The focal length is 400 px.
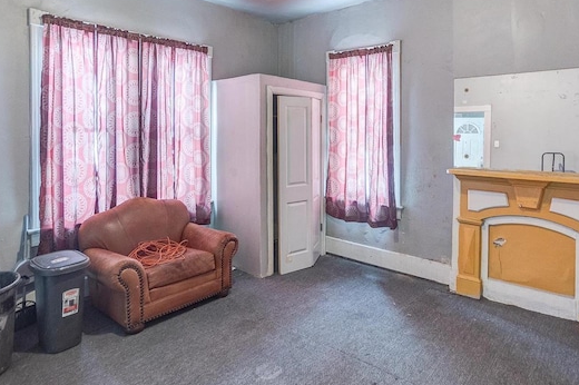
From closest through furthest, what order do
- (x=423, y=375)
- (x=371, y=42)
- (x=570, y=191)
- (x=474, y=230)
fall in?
(x=423, y=375) → (x=570, y=191) → (x=474, y=230) → (x=371, y=42)

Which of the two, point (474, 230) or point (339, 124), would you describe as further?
point (339, 124)

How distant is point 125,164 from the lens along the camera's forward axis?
3.71 m

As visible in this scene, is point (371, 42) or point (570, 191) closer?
point (570, 191)

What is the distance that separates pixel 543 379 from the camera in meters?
2.27

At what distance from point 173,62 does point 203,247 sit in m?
1.83

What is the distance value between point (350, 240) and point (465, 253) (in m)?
1.47

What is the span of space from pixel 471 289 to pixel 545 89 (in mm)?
1778

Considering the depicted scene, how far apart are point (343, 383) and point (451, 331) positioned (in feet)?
3.55

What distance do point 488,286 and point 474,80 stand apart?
1815 millimetres

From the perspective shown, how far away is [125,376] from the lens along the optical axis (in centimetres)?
242

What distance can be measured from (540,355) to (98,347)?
2958 millimetres

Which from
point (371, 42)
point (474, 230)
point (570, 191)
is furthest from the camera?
point (371, 42)

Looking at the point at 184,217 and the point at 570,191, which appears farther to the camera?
the point at 184,217

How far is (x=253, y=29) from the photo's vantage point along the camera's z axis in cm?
492

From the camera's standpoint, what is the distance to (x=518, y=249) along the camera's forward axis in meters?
3.29

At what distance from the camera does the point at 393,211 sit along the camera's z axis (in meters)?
4.18

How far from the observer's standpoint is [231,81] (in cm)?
423

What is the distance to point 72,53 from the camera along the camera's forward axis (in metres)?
3.34

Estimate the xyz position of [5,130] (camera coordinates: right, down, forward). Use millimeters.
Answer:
(-2127, -461, 3114)

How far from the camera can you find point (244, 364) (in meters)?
2.53

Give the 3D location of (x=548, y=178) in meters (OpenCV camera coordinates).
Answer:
(1.96, -0.11, 2.96)

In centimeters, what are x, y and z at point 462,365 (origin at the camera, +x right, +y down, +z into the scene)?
(109, 109, 245)
